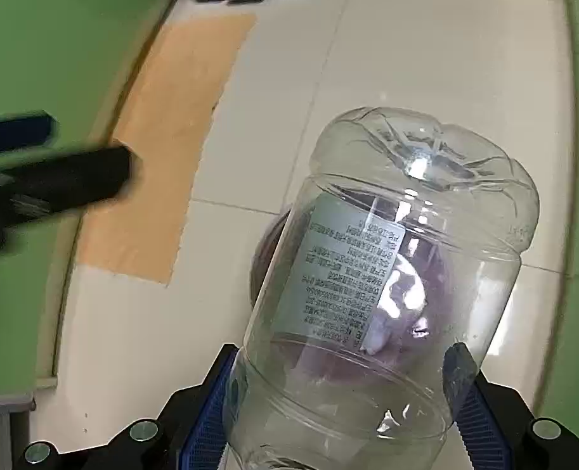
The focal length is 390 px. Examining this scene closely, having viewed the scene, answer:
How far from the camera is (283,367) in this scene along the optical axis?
8.9 centimetres

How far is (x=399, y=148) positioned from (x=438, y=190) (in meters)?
0.014

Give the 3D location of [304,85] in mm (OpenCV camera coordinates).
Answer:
(22, -278, 688)

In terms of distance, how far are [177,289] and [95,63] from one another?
525mm

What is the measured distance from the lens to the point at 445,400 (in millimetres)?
84

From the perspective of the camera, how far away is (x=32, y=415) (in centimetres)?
76.0

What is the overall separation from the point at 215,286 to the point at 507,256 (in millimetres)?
605

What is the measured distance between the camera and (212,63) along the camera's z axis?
773 mm

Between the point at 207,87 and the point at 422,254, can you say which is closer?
the point at 422,254

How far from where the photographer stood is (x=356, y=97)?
2.130 ft

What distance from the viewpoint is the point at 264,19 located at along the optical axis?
76.2 centimetres

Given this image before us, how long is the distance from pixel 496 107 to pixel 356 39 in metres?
0.295

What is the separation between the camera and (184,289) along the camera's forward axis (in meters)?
0.674

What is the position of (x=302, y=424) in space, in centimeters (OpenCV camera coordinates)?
(0.2, 4.4, 8.4)

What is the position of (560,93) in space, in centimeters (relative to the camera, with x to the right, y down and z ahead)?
(46.3, -26.2, 53.2)

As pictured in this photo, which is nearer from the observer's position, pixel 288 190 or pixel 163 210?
pixel 288 190

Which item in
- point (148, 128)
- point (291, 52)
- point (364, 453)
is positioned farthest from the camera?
point (148, 128)

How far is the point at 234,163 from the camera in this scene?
2.283 ft

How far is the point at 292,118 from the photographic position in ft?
2.229

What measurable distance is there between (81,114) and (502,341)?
0.899 meters

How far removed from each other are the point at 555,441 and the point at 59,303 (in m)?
0.916

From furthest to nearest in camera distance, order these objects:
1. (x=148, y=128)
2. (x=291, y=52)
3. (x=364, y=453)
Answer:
(x=148, y=128) > (x=291, y=52) > (x=364, y=453)

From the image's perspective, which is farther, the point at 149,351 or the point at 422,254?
the point at 149,351
